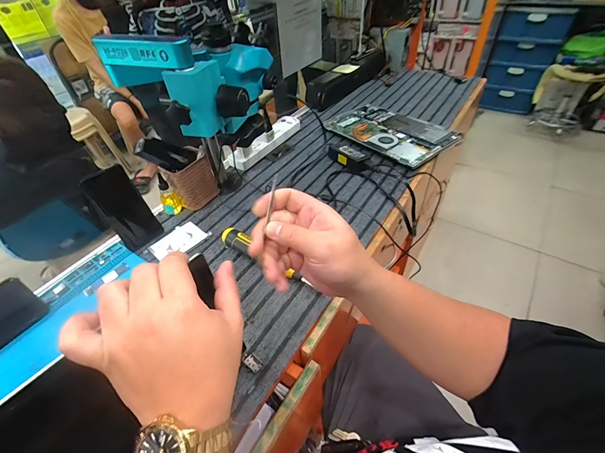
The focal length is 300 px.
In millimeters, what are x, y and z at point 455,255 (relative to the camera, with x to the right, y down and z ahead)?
(759, 146, 1465)

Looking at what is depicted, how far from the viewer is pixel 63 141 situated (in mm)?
946

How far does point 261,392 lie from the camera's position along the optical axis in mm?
398

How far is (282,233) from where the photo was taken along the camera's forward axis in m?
0.30

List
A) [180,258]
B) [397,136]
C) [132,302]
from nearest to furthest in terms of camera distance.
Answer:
1. [132,302]
2. [180,258]
3. [397,136]

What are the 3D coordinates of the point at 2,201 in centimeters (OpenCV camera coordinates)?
(-87.3, -7.3, 86.1)

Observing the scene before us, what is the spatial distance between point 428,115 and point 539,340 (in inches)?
29.49

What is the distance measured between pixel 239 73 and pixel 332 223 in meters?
0.40

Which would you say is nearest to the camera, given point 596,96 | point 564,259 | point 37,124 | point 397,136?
point 397,136

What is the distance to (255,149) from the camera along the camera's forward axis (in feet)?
2.54

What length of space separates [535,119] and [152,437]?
266.2cm

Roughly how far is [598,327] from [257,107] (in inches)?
60.99

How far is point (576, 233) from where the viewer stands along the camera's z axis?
1.45 metres

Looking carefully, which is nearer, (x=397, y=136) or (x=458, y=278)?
(x=397, y=136)

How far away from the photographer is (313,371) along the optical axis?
16.45 inches

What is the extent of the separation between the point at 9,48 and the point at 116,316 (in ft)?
7.86

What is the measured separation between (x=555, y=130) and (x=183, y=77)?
2.56 m

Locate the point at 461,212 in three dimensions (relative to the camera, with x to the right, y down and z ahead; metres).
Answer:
(0.882, -0.078, 1.640)

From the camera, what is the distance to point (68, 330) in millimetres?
214

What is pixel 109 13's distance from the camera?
29.96 inches

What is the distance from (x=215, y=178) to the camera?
68.8 cm

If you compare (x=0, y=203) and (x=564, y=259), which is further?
(x=564, y=259)

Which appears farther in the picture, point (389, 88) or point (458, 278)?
point (458, 278)
